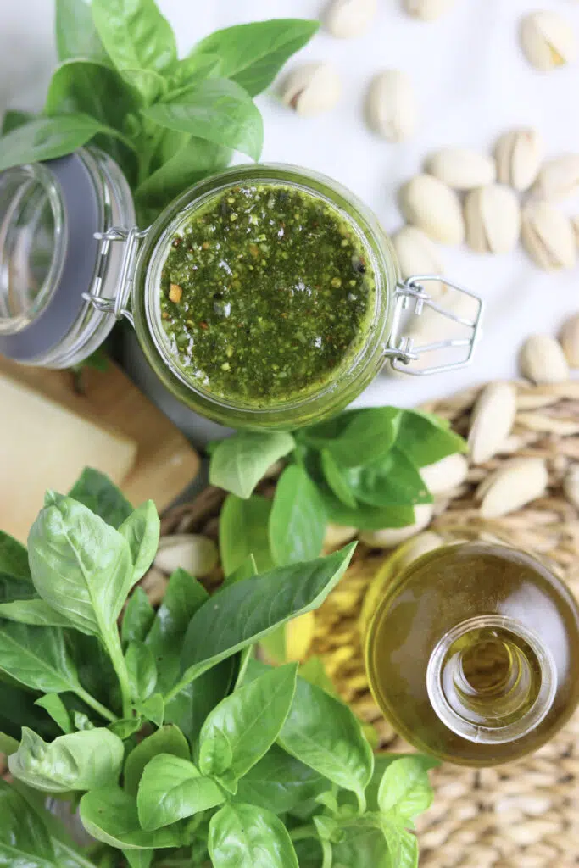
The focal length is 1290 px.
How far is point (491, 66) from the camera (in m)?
0.361
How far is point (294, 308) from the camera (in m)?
0.301
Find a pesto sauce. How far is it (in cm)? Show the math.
Pixel: (264, 294)
Opposite edges: (225, 397), (304, 191)
Apparent span = sqrt((304 - 225)^2 + (397 - 191)^2) = 221 px
True span: about 5.1 cm
Distance from the camera = focal length * true span / apparent span = 1290 * 5.1 / 221 = 29.8 cm
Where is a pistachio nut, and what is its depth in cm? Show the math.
Pixel: (492, 420)
Opposite edges: (476, 464), (504, 383)
Apparent span = sqrt((504 - 476)^2 + (464 - 383)^2) = 86 px
True span: about 2.4 cm
Distance from the camera = focal length * true span / apparent span = 1290 * 2.4 / 86 = 36.0 cm
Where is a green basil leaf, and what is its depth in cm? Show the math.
Pixel: (257, 610)
Opposite edges: (174, 688), (354, 548)
Apparent span = sqrt((354 - 174)^2 + (688 - 548)^2) = 228 px
True span: about 4.8 cm
Distance from the camera = focal length * true span / apparent span = 1290 * 4.8 / 228 = 27.2 cm
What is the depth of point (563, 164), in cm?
35.9
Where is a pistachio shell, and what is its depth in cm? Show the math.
Pixel: (462, 168)
Opposite edges: (426, 163), (496, 173)
Apparent span = sqrt((496 - 426)^2 + (173 - 163)^2) = 71 px
True span: about 2.0 cm
Distance from the camera = focal length * true span / apparent span = 1290 * 2.0 / 71 = 36.3 cm
